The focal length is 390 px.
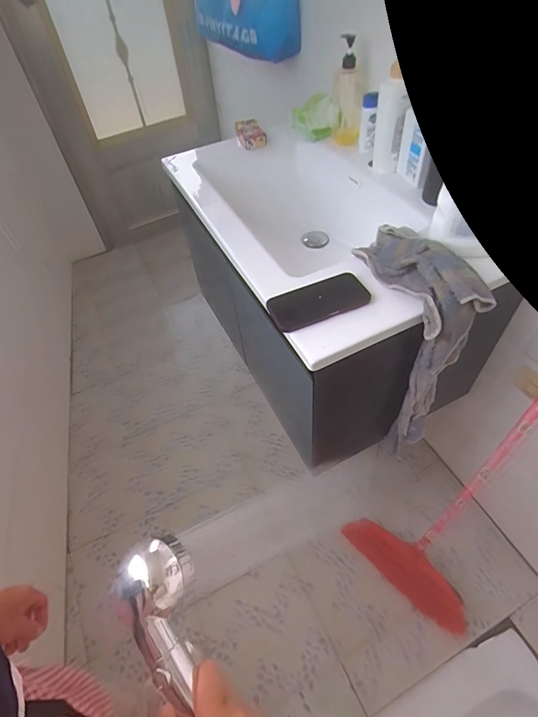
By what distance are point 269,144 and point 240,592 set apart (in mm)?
1259

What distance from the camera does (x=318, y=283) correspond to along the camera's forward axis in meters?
0.672

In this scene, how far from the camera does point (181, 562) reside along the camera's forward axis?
385mm

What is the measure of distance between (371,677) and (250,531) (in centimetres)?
48.7

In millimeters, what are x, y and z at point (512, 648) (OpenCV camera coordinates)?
(635, 759, 1023)

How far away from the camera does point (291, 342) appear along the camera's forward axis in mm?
628

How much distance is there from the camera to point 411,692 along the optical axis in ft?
3.285

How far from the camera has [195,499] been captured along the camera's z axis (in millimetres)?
1321

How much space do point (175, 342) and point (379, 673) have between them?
1.356 meters

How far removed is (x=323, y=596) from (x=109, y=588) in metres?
0.639

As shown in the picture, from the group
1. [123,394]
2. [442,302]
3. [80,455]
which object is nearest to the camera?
[442,302]

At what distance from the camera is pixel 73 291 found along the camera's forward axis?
6.300 feet

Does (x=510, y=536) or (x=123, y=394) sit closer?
(x=510, y=536)

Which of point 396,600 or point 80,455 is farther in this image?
point 80,455

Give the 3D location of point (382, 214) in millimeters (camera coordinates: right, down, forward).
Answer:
(271, -345, 935)

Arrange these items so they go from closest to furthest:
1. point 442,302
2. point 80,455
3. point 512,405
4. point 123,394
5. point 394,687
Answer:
point 442,302
point 512,405
point 394,687
point 80,455
point 123,394

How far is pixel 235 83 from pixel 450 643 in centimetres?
182.3

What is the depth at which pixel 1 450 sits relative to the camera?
3.426ft

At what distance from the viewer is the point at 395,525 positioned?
1.216 m

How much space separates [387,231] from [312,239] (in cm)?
33.6

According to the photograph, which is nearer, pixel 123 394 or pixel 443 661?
pixel 443 661

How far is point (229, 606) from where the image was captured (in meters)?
1.125

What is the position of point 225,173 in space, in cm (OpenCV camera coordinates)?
(-11.7, -49.4, 104.4)
